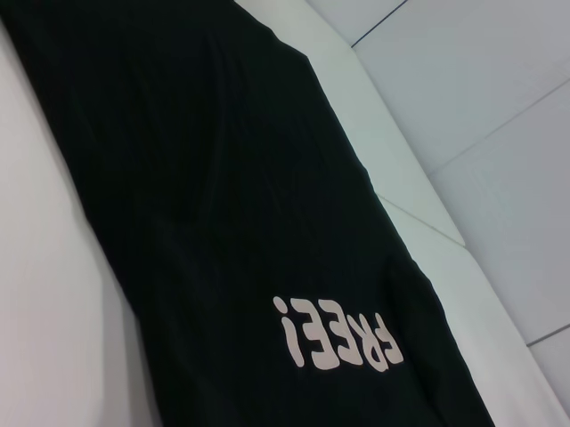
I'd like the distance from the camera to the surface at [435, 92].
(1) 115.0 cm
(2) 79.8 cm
1
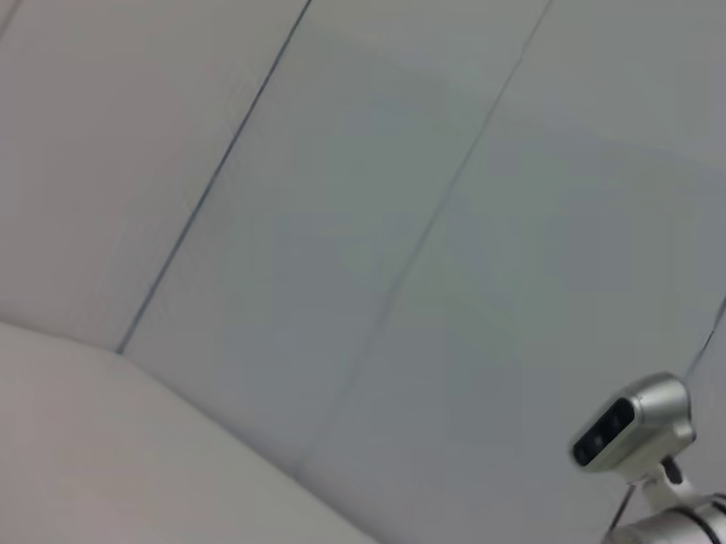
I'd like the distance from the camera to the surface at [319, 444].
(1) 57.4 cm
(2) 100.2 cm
2
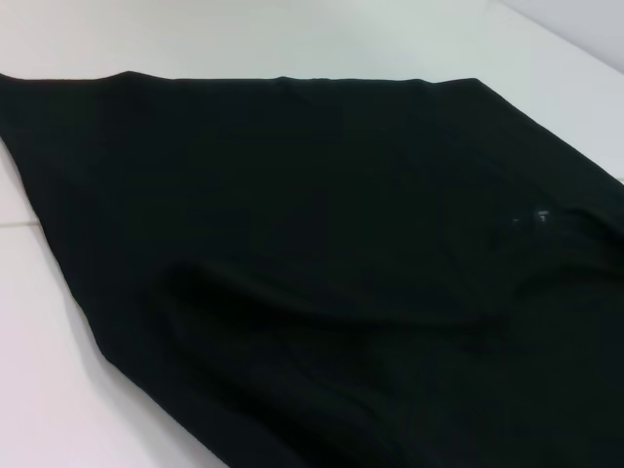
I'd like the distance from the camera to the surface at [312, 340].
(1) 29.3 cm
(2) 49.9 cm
1
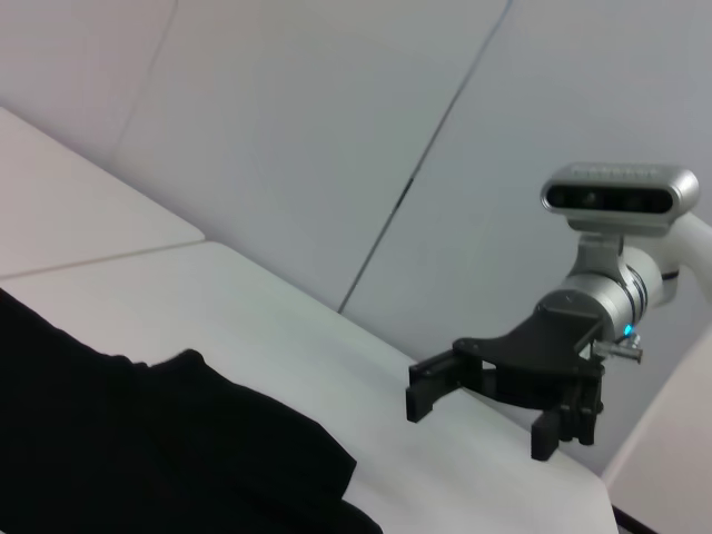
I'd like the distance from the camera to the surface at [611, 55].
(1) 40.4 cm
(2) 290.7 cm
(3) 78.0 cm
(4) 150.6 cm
3
